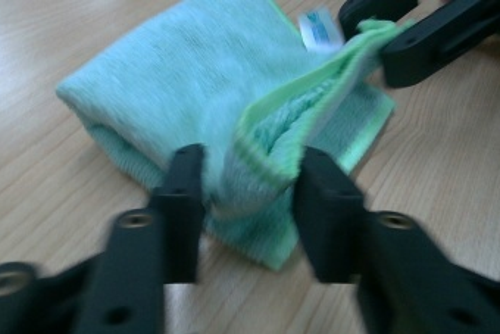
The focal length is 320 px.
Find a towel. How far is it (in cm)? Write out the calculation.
Location: (211, 78)
Endpoints: (152, 19), (352, 167)
Size in the image = √((352 - 152)² + (167 - 19)²) = 249 px
True size ≈ 11.1 cm
Distance = focal length × true size / size in the image = 320 × 11.1 / 249 = 14.3 cm
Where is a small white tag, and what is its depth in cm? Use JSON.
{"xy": [324, 31], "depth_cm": 18.3}
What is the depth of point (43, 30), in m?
0.21
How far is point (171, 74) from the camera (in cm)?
13.1
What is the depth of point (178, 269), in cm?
8.5
